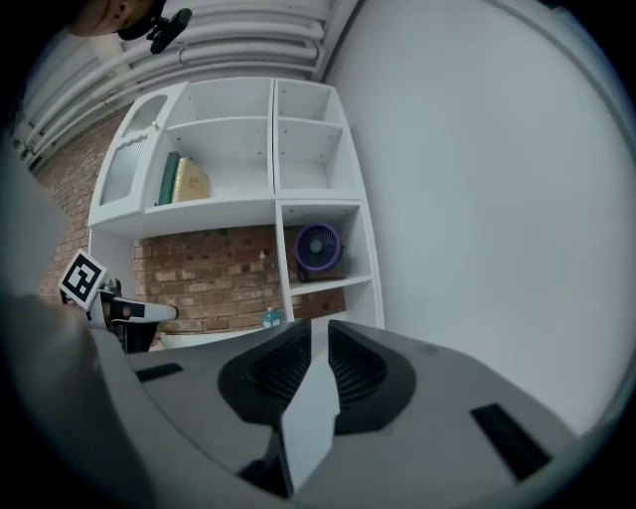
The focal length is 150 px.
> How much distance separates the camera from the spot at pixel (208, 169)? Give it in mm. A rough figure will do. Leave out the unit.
560
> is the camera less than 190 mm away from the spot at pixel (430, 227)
no
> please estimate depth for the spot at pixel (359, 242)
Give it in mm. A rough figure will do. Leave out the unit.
514
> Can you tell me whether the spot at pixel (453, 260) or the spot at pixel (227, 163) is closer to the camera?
spot at pixel (453, 260)
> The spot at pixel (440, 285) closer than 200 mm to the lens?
no
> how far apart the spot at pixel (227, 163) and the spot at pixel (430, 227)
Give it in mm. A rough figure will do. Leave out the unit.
893
